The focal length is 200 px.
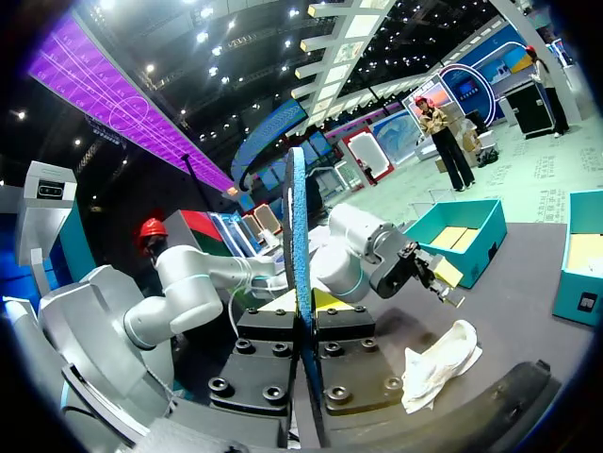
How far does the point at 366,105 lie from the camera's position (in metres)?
8.170

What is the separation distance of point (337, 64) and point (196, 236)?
7.948 metres

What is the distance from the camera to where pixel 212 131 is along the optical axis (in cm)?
705.9

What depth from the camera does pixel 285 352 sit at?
0.228 feet

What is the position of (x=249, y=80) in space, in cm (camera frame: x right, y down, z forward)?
(-199.8, -479.7, 565.8)

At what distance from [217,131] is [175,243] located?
16.258 feet

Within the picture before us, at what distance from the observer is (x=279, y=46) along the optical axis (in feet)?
15.409

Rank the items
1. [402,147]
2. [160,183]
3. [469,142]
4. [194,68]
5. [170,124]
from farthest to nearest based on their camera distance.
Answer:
[402,147] > [160,183] > [170,124] > [194,68] > [469,142]

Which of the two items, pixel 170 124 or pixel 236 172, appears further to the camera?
pixel 236 172

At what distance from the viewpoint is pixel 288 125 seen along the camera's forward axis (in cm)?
751.5

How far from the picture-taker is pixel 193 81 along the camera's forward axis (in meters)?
4.461

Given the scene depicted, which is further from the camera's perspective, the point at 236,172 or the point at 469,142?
the point at 236,172

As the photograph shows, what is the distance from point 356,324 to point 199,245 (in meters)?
5.566

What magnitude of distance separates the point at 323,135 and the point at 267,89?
320.7 cm

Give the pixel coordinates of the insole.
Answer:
(301, 237)

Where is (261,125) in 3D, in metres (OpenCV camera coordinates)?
(-1.868, -3.861, 7.641)

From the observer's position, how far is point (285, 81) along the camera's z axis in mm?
6473

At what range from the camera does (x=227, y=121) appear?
275.00 inches
